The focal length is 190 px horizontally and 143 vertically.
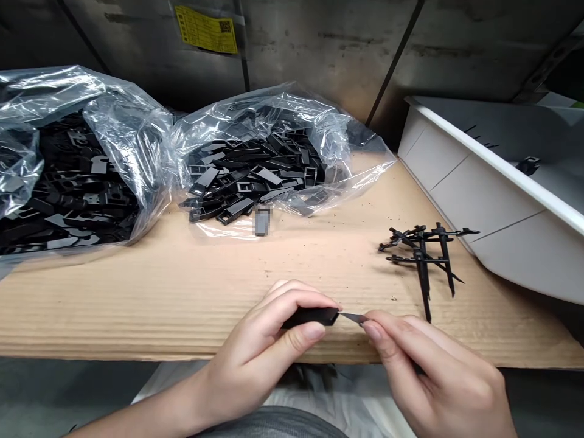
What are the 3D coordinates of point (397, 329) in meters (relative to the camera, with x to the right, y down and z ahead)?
(0.066, 0.092, 0.120)

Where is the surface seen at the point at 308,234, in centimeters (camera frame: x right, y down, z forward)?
(2.2, 2.6, 24.9)

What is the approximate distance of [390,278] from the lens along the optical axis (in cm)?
21.3

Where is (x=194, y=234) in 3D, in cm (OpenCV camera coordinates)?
(-12.0, 2.6, 24.1)

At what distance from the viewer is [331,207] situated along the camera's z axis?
0.279 meters

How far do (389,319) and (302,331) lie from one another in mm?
59

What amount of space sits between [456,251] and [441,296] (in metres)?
0.088

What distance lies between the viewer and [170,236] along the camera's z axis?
0.239 m

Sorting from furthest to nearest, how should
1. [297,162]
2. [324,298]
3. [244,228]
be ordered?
[297,162], [244,228], [324,298]

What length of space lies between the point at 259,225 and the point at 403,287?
0.614 ft

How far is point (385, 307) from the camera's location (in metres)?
0.191

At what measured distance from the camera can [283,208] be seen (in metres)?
0.276

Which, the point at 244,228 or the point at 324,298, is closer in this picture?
the point at 324,298

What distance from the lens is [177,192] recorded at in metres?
0.271

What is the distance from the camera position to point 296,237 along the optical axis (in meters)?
0.245

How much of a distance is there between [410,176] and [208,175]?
1.140ft

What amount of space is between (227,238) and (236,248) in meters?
0.023

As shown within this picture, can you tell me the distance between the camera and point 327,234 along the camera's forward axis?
0.250 metres

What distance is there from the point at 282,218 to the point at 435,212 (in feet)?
0.768

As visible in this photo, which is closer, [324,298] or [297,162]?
[324,298]

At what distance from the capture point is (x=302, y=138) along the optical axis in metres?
0.347

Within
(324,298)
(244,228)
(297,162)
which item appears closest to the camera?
(324,298)
